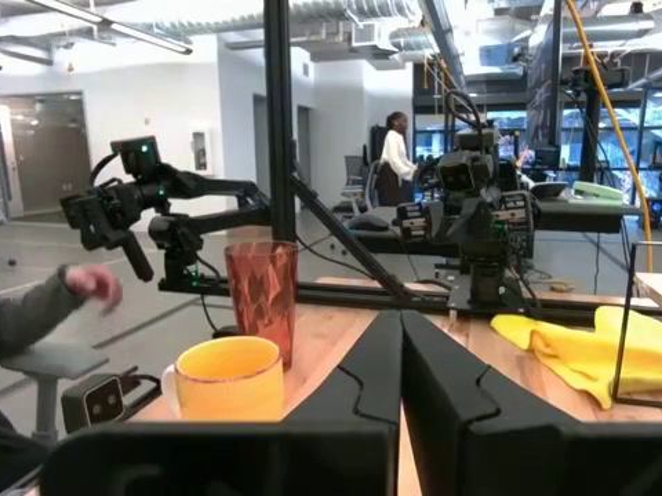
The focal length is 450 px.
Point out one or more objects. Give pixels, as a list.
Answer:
- orange mug [229, 378]

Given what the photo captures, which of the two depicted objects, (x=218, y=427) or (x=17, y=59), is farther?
(x=17, y=59)

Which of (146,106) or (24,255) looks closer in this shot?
(24,255)

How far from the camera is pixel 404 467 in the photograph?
38.1 centimetres

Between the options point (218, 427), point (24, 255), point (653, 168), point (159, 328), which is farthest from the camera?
point (653, 168)

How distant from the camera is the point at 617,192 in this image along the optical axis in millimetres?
1047

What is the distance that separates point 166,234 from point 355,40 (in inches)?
183.56

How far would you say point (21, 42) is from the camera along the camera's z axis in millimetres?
4818

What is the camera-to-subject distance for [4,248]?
4368 mm

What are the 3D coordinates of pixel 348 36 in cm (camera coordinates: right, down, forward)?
(19.7, -233.2, 493.7)

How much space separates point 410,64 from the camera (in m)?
5.09

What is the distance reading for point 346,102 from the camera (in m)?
5.30

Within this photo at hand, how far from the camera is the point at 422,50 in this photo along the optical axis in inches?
197.08

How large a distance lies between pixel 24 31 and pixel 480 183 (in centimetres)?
535.4

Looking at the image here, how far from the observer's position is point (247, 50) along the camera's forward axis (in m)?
5.18

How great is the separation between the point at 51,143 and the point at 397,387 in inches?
231.94

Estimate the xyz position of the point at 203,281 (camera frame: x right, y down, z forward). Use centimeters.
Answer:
(-25.2, 6.8, 91.2)

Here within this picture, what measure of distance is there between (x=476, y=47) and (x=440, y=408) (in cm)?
563.0
